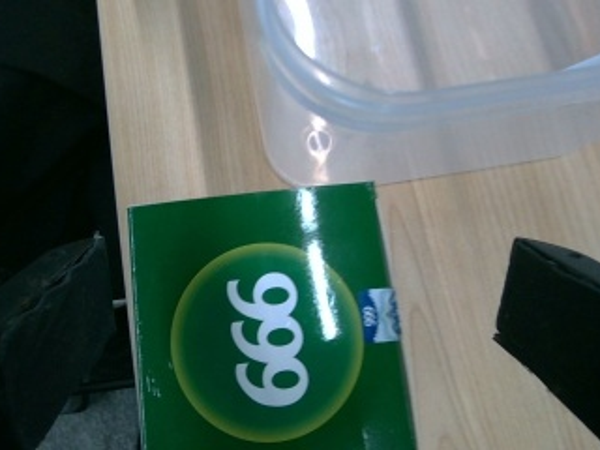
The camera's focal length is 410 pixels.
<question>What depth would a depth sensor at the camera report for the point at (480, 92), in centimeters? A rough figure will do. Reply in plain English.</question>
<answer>11 cm or so.</answer>
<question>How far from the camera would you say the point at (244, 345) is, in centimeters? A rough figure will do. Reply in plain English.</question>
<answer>It's about 11 cm away.</answer>
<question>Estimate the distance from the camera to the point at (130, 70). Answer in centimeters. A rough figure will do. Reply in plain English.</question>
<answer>It's about 20 cm away.</answer>
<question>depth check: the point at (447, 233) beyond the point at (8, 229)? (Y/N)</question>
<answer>N</answer>
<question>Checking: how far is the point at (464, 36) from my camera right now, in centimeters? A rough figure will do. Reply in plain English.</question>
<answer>23 cm from the camera.</answer>
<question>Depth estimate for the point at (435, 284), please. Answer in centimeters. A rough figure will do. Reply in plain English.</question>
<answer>I'd estimate 20 cm.</answer>
